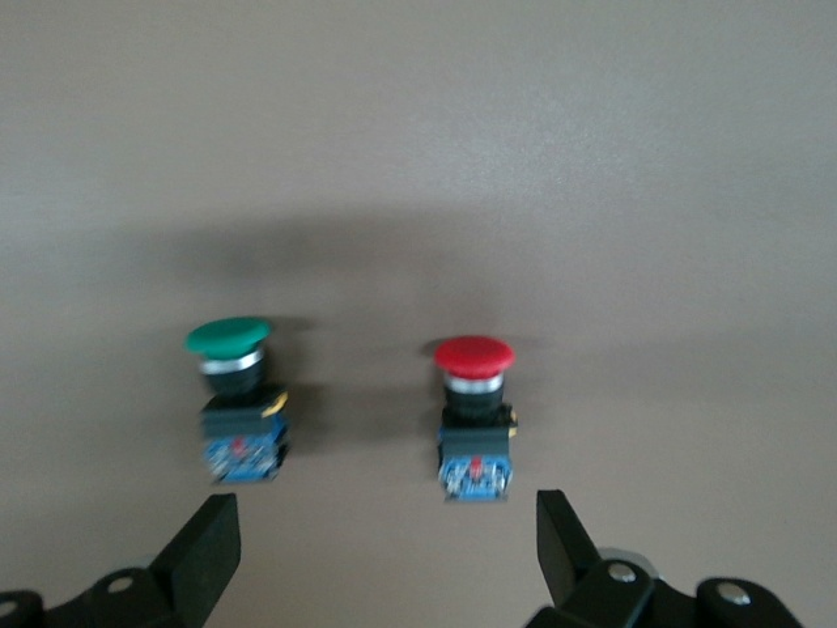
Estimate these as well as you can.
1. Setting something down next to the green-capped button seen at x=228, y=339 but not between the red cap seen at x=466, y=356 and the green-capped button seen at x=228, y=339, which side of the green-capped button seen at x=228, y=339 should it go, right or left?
left
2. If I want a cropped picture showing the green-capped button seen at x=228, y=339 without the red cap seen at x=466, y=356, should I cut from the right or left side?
right
